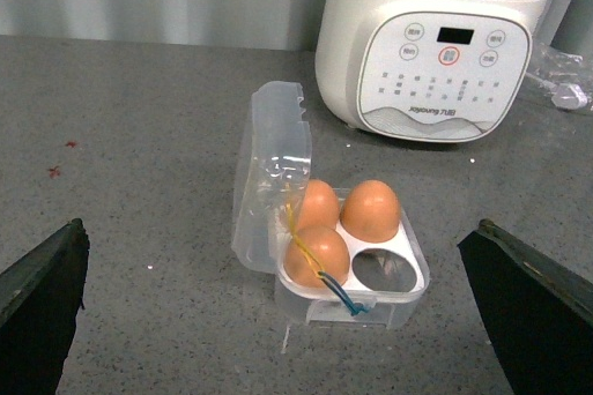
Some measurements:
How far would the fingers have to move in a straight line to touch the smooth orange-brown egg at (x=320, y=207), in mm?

228 mm

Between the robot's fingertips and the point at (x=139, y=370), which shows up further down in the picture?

The point at (x=139, y=370)

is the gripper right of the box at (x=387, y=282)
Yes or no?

No

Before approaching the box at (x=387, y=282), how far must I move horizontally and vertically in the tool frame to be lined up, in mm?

93 mm to the right, 164 mm down

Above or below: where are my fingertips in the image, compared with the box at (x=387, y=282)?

Above

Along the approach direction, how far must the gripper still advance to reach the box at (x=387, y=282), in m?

0.138 m

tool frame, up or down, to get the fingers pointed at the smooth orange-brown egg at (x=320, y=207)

Down

